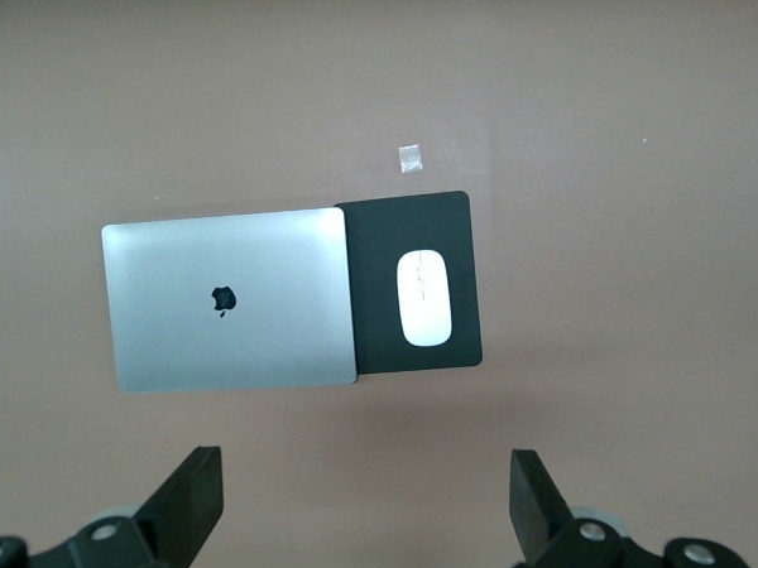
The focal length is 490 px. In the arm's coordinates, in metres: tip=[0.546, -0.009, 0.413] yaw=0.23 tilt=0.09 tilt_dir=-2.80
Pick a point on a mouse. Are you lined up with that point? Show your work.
Mouse: pixel (423, 294)
Where the gripper would land: (423, 293)
Error right in the image ≈ 0.001 m
Error up in the image ≈ -0.001 m
Image right, in the arm's axes = (cos(yaw), sin(yaw)) = (cos(0.23), sin(0.23)) = (0.974, 0.228)
Image up, in the arm's axes = (-sin(yaw), cos(yaw)) = (-0.228, 0.974)
Move = error right × image right + error up × image up = 0.001 × (0.974, 0.228) + (-0.001) × (-0.228, 0.974) = (0.001, -0.001) m
Goal = tip + move = (0.546, -0.009) + (0.001, -0.001) = (0.547, -0.010) m
Distance to move = √(0.001² + (-0.001)²) = 0.001 m
Lined up (within 0.02 m)? 0.001 < 0.02, so yes
